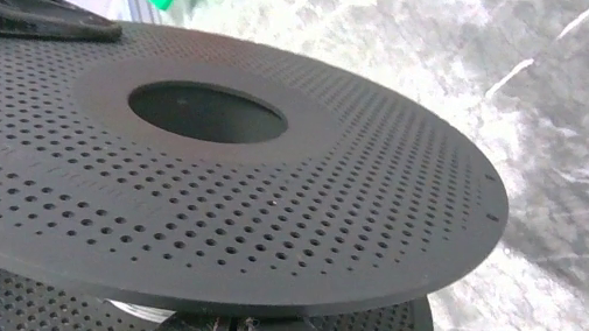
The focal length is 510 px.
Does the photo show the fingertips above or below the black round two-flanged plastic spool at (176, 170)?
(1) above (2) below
(2) below
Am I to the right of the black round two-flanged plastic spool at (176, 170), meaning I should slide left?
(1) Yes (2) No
(1) Yes
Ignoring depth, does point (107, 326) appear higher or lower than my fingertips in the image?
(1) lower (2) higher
(1) lower
